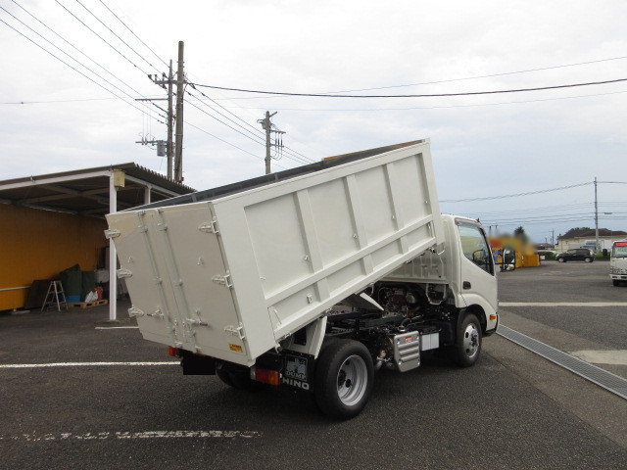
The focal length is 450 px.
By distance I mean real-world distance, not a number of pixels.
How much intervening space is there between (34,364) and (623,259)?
21.6 m

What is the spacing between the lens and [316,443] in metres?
4.16

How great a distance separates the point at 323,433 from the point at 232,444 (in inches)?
34.4

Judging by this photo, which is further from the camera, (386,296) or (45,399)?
(386,296)

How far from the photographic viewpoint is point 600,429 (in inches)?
176

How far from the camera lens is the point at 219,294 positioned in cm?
375

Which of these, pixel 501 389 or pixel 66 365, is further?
pixel 66 365

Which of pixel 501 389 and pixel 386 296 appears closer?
pixel 501 389

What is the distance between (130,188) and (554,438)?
1209 centimetres

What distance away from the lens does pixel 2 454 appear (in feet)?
13.1

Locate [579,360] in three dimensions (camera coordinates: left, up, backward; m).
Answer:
(-4.22, -2.00, -7.18)

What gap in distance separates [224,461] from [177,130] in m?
16.3

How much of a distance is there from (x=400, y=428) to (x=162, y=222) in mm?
3043

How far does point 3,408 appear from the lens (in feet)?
17.0

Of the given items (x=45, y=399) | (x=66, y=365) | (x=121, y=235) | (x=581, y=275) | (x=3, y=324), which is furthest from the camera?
(x=581, y=275)

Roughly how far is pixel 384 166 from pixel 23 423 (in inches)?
188

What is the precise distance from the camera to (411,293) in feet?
22.7

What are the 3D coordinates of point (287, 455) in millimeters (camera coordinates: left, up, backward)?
(225, -1911, -3910)

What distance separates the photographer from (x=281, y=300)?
402cm

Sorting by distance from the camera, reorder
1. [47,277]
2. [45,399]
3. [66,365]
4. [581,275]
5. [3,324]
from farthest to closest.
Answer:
1. [581,275]
2. [47,277]
3. [3,324]
4. [66,365]
5. [45,399]

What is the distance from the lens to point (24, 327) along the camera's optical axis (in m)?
10.7

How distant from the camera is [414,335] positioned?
5586 millimetres

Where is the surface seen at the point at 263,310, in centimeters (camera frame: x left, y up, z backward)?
(43, -65, -385)
